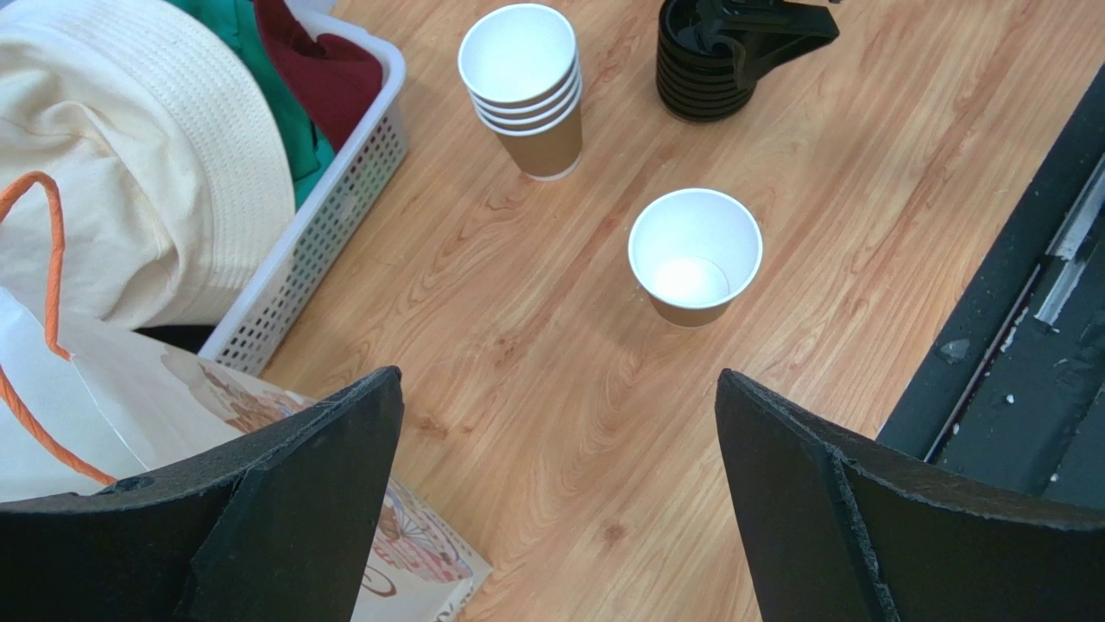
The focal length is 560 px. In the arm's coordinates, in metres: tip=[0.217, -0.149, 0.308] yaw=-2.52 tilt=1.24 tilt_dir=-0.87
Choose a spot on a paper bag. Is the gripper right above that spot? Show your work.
Paper bag: at (116, 402)
Spot straight below the gripper: (638, 477)
Gap right in the picture ≈ -0.186 m
Gap up in the picture ≈ 0.008 m
Picture right, in the arm's axes = (cos(yaw), sin(yaw)) = (cos(-2.52), sin(-2.52)) = (-0.813, -0.582)
Picture up, in the arm's axes = (-sin(yaw), cos(yaw)) = (0.582, -0.813)
Move = gap right * picture right + gap up * picture up = -0.186 * (-0.813, -0.582) + 0.008 * (0.582, -0.813) = (0.156, 0.102) m
Goal = tip + move = (0.217, -0.149) + (0.156, 0.102) = (0.373, -0.047) m
Length of the move = sqrt(0.156^2 + 0.102^2) = 0.186 m
Lined up (within 0.02 m)? 0.186 >= 0.02, so no
